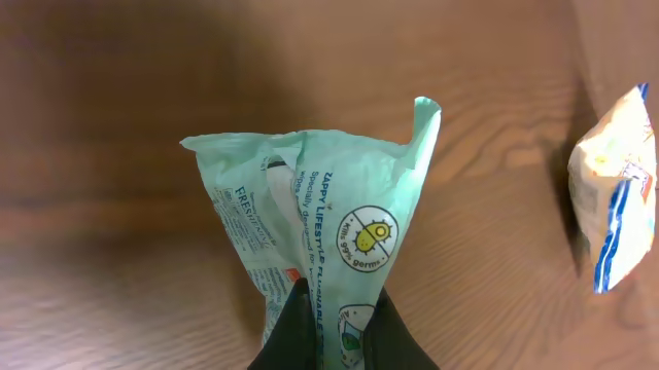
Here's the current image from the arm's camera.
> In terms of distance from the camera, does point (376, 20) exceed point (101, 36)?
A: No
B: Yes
B
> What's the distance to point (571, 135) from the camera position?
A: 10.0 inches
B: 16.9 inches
B
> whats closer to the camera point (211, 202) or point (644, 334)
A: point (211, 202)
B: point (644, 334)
A
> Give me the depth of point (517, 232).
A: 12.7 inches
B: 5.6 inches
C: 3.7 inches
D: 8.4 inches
A
